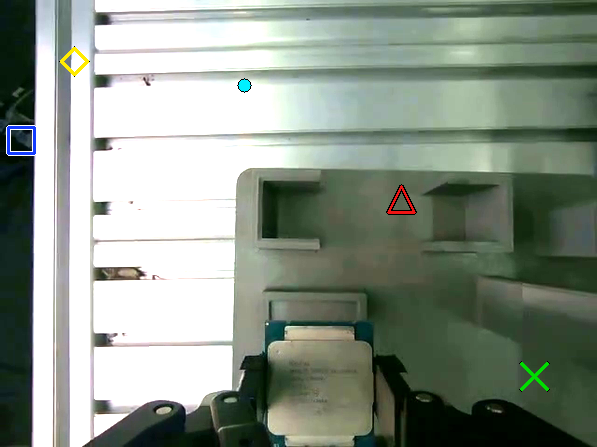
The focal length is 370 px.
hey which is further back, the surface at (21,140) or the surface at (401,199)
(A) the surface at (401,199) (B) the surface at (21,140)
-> (B) the surface at (21,140)
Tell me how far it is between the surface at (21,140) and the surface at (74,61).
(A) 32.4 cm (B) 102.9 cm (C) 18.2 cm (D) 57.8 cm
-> (B) 102.9 cm
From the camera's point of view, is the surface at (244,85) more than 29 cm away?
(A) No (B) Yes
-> (A) No
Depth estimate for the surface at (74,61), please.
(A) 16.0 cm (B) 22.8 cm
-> (B) 22.8 cm
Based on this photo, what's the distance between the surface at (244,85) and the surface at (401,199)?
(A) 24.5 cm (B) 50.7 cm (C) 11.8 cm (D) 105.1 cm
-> (C) 11.8 cm
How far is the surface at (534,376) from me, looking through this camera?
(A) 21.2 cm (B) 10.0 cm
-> (A) 21.2 cm
